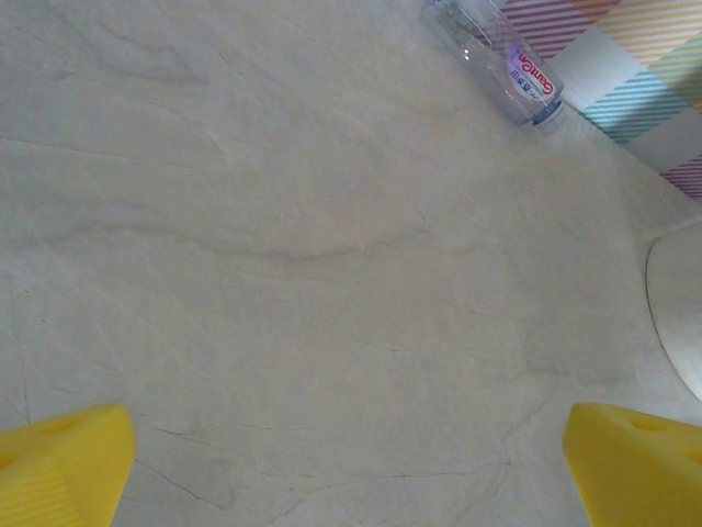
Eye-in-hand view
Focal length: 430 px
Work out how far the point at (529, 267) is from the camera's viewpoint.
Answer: 396 mm.
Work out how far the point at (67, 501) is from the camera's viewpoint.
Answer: 73 mm.
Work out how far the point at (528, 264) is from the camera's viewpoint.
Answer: 396 mm.
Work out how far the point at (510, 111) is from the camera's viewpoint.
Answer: 442 mm.
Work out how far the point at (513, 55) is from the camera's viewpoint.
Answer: 403 mm.
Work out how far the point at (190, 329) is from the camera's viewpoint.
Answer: 241 mm.
